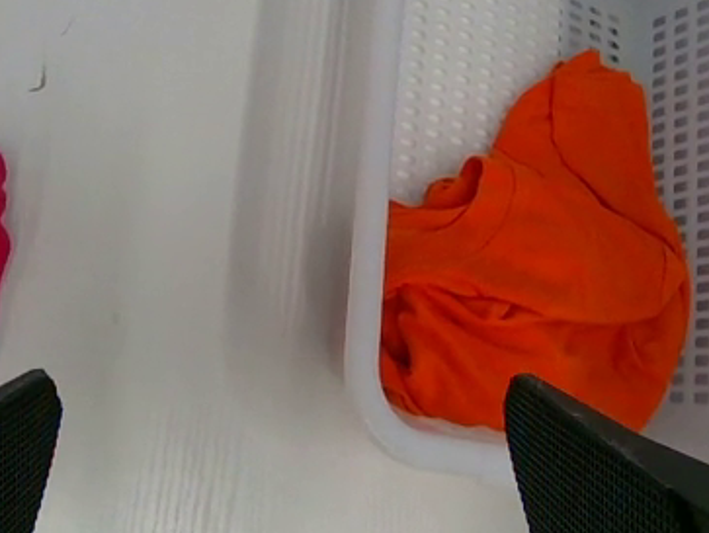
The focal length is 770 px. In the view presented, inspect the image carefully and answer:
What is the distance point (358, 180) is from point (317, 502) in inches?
6.60

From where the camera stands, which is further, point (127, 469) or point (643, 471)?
point (127, 469)

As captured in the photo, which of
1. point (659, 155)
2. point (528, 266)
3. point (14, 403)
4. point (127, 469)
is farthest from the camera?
point (659, 155)

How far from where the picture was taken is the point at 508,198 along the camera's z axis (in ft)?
1.29

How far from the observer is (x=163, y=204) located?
0.37 metres

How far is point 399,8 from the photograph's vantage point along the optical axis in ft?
1.03

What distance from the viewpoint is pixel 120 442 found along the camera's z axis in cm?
33.8

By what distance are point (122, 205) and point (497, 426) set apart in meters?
0.20

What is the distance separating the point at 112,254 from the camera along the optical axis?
0.35m

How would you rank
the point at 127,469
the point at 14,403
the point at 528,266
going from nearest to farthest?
the point at 14,403 → the point at 127,469 → the point at 528,266

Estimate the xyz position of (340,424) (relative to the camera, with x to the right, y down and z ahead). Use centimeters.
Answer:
(-0.7, 8.0, 38.4)

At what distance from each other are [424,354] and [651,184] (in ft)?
0.73

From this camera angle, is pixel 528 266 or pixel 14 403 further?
pixel 528 266

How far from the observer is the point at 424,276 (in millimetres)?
345

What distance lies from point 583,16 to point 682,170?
117 mm

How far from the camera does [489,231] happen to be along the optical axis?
37.9 cm

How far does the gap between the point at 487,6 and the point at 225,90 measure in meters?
0.18

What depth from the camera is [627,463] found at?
100mm

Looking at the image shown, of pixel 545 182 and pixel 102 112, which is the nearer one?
pixel 102 112

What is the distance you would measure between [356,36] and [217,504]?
0.26 metres

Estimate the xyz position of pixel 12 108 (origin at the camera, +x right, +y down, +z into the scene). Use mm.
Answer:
(-159, -74, 346)

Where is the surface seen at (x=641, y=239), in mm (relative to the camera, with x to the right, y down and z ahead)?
(155, -14, 429)

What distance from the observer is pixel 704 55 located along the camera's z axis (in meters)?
0.48
